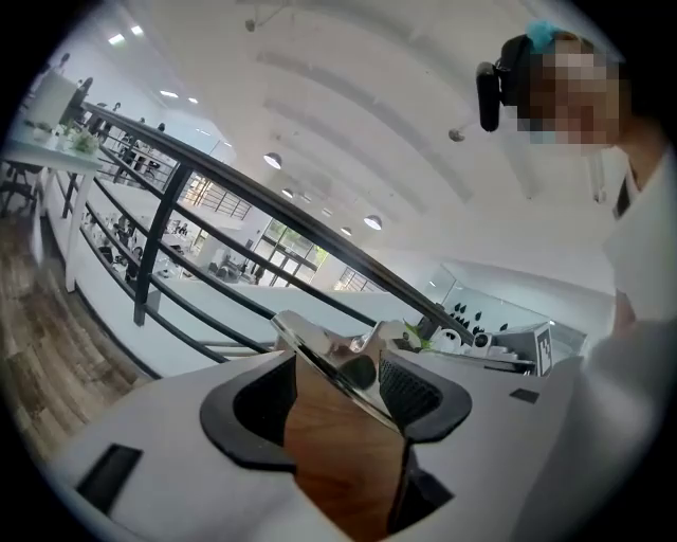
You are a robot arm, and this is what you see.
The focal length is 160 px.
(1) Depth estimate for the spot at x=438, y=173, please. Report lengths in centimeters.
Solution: Roughly 276 centimeters.
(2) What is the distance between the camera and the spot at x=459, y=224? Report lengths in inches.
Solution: Estimated at 118 inches.
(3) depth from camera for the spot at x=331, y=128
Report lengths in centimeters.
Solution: About 316 centimeters.
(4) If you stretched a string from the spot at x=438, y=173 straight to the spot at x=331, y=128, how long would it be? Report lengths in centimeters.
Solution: Somewhere around 274 centimeters.
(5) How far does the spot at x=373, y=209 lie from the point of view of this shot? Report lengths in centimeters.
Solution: It's about 546 centimeters away.
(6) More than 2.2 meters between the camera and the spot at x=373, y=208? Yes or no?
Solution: Yes
